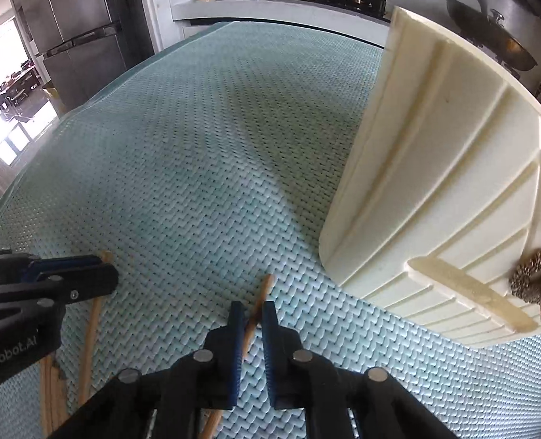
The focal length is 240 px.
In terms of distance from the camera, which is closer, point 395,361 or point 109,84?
point 395,361

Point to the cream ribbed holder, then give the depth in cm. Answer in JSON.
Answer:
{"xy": [445, 192], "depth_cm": 5.1}

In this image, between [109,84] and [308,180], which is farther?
[109,84]

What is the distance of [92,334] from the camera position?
0.110 metres

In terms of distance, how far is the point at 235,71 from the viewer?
266 millimetres

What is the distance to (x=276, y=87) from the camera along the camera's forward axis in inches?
9.62

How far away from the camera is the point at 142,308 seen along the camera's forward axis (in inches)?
4.83

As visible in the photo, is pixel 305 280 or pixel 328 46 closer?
pixel 305 280

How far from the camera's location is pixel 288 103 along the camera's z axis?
0.746ft

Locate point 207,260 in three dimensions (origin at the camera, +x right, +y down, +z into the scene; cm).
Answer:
(-3.8, 2.4, 14.0)

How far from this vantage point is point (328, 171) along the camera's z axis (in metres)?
0.181

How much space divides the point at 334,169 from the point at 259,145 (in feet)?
0.203

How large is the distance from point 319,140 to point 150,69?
28.7 cm

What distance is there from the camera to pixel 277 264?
141 millimetres

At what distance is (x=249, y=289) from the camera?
0.435 ft

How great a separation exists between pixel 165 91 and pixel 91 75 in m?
0.840

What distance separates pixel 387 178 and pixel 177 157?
0.163m

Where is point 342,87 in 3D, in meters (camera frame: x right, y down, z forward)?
(0.089, -0.162, 0.257)
